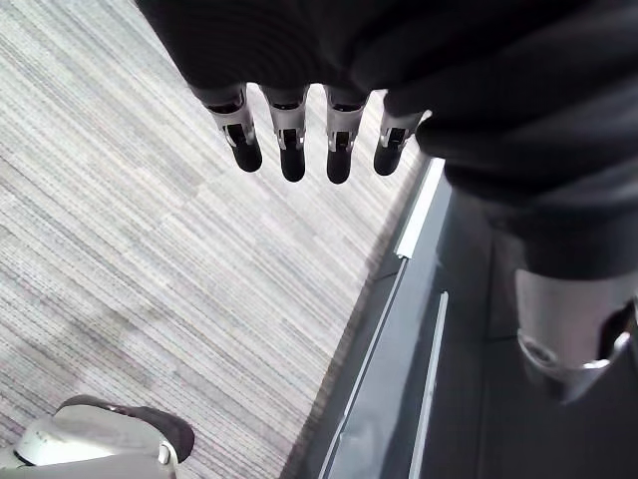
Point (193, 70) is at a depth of 8.1 cm.
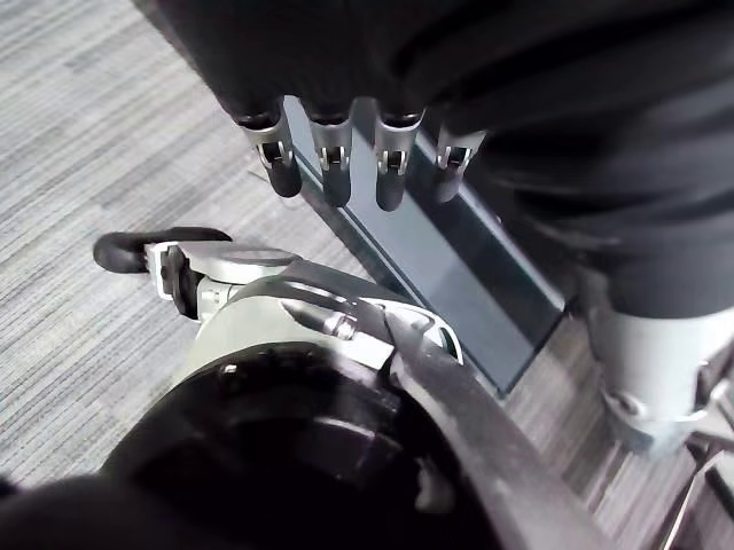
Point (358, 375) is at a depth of 13.9 cm.
